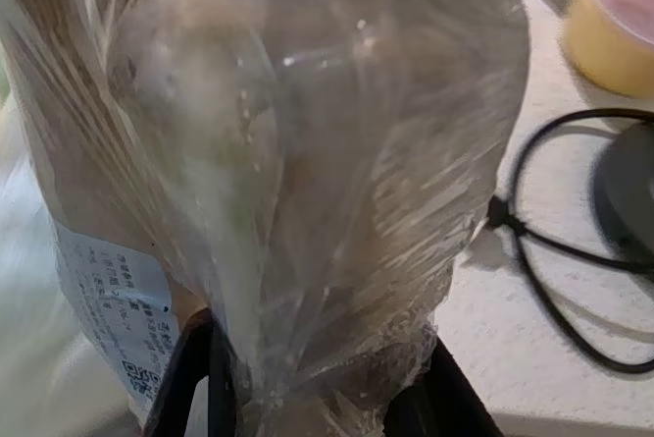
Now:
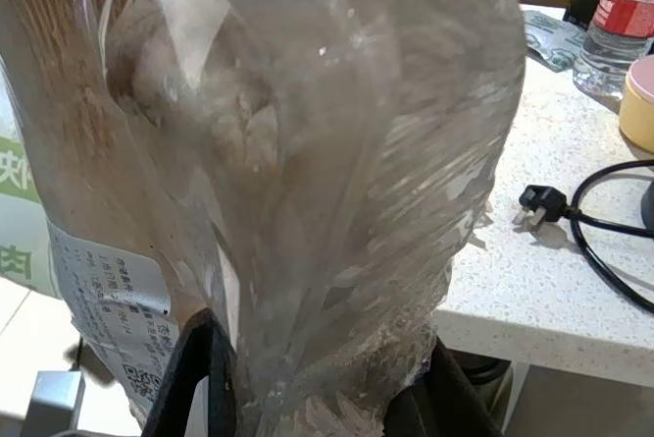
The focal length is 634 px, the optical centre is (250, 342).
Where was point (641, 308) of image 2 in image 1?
[590, 360]
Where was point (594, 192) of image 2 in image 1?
[537, 161]
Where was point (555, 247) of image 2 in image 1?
[491, 268]
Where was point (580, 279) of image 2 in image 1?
[522, 320]
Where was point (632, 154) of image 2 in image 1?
[577, 89]
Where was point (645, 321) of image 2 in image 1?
[595, 379]
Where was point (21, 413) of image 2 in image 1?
out of view
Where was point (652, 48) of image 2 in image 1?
out of view
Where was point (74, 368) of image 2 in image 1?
out of view
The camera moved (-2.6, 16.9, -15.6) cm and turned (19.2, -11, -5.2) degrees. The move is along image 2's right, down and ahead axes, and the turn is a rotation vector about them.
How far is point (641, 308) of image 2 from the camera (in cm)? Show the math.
Match in image 1: (590, 360)
Lens distortion: small
Without the rotation = (590, 360) rotated by (-19.2, 11, 5.2) degrees = (793, 649)
Parallax in y = 649 − 308 = 341 px
Pixels from centre = 649 − 342 = 307 px
Depth = (focal length × move down − pixels from centre × move ahead) ÷ parallax = (634 × 16.9 − 307 × (-15.6)) ÷ 341 = (10714.6 − (-4789.2)) ÷ 341 = 15503.8 ÷ 341 = 45.5 cm
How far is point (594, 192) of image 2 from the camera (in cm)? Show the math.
Match in image 1: (537, 161)
Lens distortion: small
Without the rotation = (537, 161) rotated by (-19.2, 11, 5.2) degrees = (694, 405)
Parallax in y = 405 − 192 = 213 px
Pixels from centre = 405 − 342 = 63 px
Depth = (focal length × move down − pixels from centre × move ahead) ÷ parallax = (634 × 16.9 − 63 × (-15.6)) ÷ 213 = (10714.6 − (-982.8)) ÷ 213 = 11697.4 ÷ 213 = 54.9 cm
